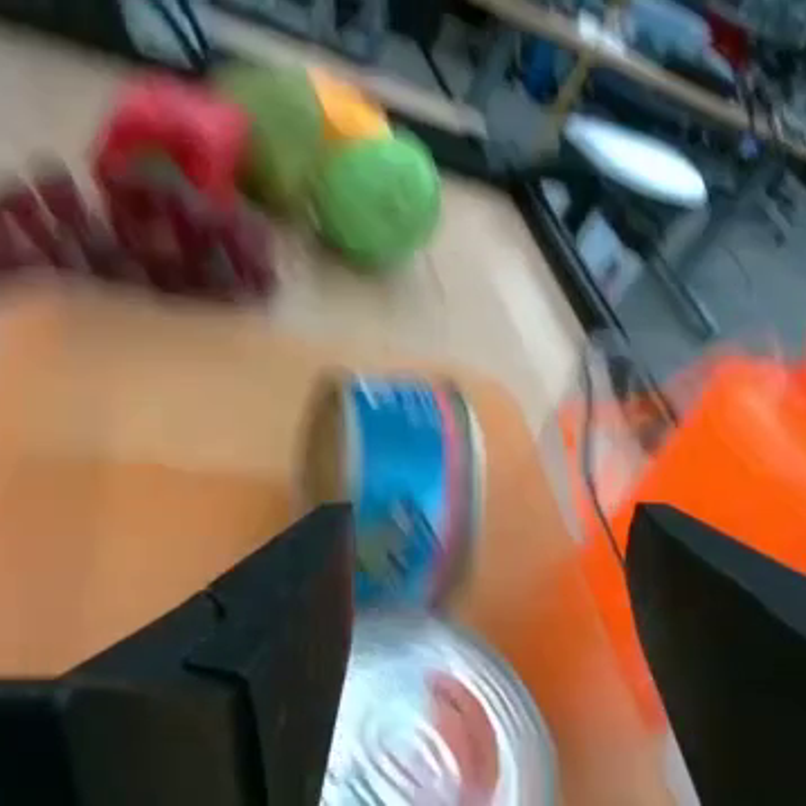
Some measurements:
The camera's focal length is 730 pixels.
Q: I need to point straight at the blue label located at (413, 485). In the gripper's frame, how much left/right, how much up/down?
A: 1.3 centimetres left; 4.4 centimetres down.
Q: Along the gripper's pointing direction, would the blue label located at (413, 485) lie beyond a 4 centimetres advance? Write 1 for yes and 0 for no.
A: 1
